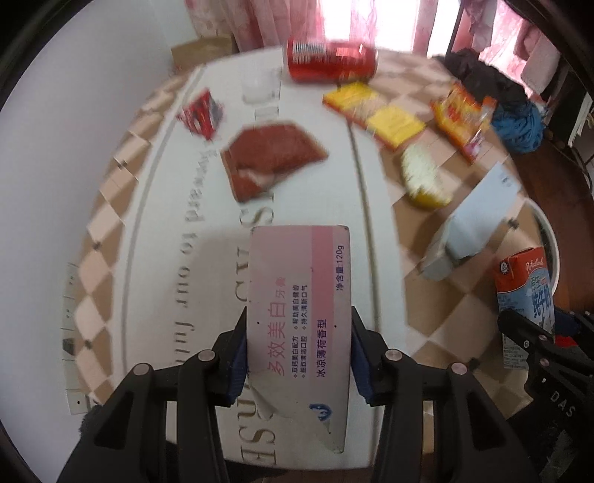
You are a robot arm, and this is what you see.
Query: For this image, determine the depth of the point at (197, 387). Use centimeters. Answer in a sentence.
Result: That's 5.8 cm.
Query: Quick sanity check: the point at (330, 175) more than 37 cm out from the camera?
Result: nope
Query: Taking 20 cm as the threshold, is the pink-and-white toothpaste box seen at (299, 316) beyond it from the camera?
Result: nope
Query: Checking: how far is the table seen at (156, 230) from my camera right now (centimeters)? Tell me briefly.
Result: 18.3 cm.
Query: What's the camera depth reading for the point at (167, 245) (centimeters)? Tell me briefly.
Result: About 17.7 cm.
